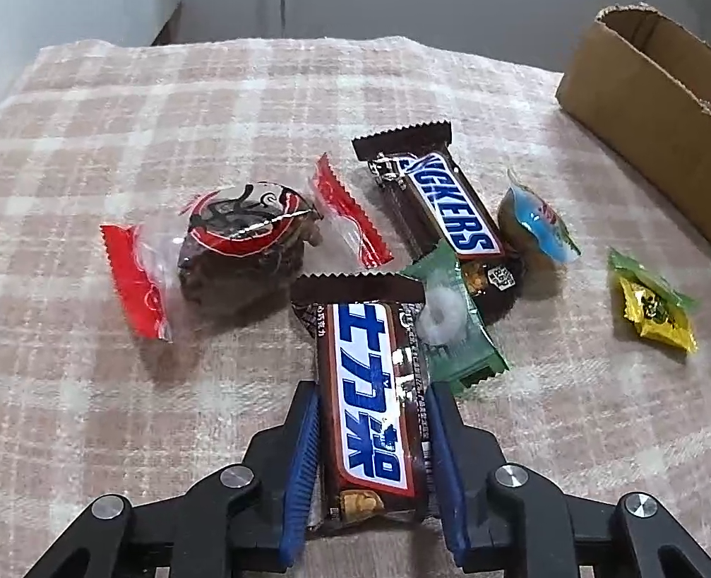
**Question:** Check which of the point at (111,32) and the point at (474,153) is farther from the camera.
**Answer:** the point at (111,32)

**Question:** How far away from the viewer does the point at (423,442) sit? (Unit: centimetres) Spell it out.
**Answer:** ten centimetres

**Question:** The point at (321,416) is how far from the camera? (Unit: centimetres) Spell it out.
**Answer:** eleven centimetres

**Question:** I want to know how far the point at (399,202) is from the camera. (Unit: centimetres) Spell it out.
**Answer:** fifteen centimetres

